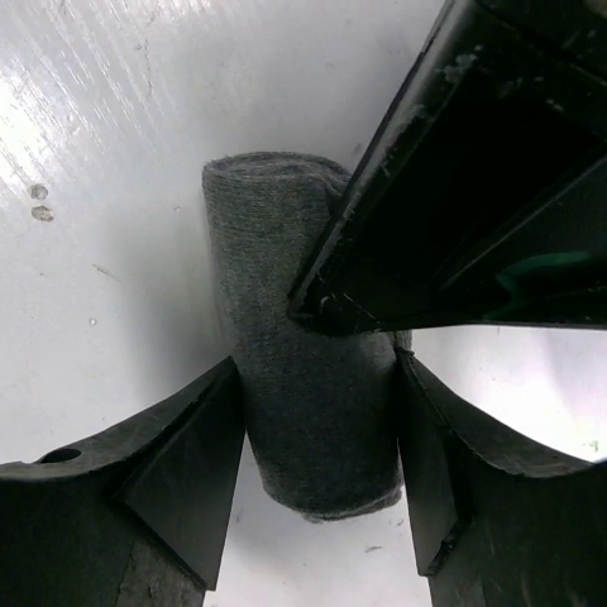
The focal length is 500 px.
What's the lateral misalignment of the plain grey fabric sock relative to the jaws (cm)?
0.1 centimeters right

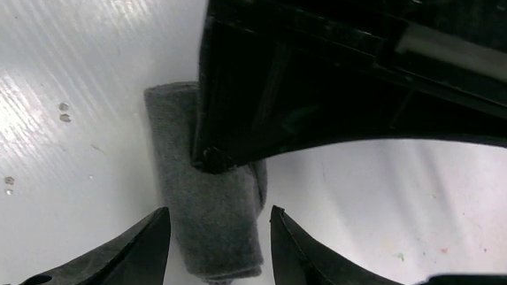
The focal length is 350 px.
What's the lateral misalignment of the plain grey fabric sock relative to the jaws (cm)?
0.2 centimeters left

